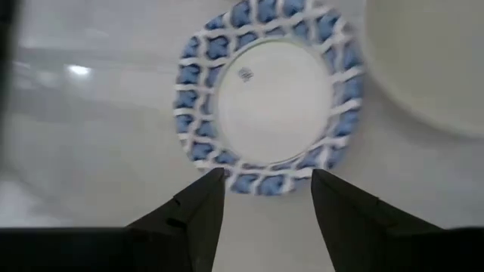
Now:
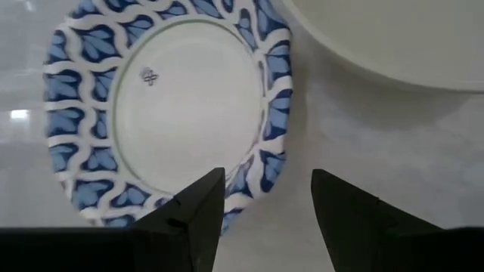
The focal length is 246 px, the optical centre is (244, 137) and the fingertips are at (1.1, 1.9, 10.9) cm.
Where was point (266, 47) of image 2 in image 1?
[345, 76]
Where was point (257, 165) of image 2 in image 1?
[325, 153]
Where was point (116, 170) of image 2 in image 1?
[216, 138]
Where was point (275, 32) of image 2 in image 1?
[354, 67]
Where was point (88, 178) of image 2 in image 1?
[200, 141]
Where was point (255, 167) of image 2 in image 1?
[324, 154]
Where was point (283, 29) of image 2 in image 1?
[360, 66]
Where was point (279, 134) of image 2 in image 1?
[344, 136]
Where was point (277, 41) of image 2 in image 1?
[354, 73]
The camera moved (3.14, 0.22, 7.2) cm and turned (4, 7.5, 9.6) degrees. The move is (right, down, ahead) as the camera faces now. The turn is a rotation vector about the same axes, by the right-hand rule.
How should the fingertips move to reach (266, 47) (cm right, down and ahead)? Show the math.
Same point in image 1: (345, 76)
Lens distortion: small
Without the rotation = (345, 76) rotated by (-4, -7.5, -9.6) degrees = (299, 84)
Shift in y = 84 - 47 = 37 px
Pixels from centre = 84 - 137 = -53 px
Depth = (focal length × move down - pixels from centre × move ahead) / shift = (246 × 0.22 - (-53) × 7.2) / 37 = (54.12 - (-381.6)) / 37 = 435.72 / 37 = 11.8 cm
Right of the camera = (x - centre x) × depth / focal length = (266 - 244) × 11.8 / 246 = 1.1 cm
Down from the camera = (y - centre y) × depth / focal length = (47 - 137) × 11.8 / 246 = -4.3 cm
From the fingertips = (right, down, depth) - fingertips = (1.1, -4.3, 11.8) - (1.1, 1.9, 10.9) = (0.0, -6.2, 0.9) cm
Between the fingers? no
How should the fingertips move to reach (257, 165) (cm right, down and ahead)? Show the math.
Same point in image 1: (325, 153)
Lens distortion: small
Without the rotation = (325, 153) rotated by (-4, -7.5, -9.6) degrees = (294, 159)
Shift in x = 294 - 257 = 37 px
Pixels from centre = 294 - 244 = 50 px
Depth = (focal length × move right - pixels from centre × move ahead) / shift = (246 × 3.14 - 50 × 7.2) / 37 = (772.44 - 360) / 37 = 412.44 / 37 = 11.1 cm
Right of the camera = (x - centre x) × depth / focal length = (257 - 244) × 11.1 / 246 = 0.6 cm
Down from the camera = (y - centre y) × depth / focal length = (165 - 137) × 11.1 / 246 = 1.3 cm
From the fingertips = (right, down, depth) - fingertips = (0.6, 1.3, 11.1) - (1.1, 1.9, 10.9) = (-0.5, -0.6, 0.2) cm
Between the fingers? yes
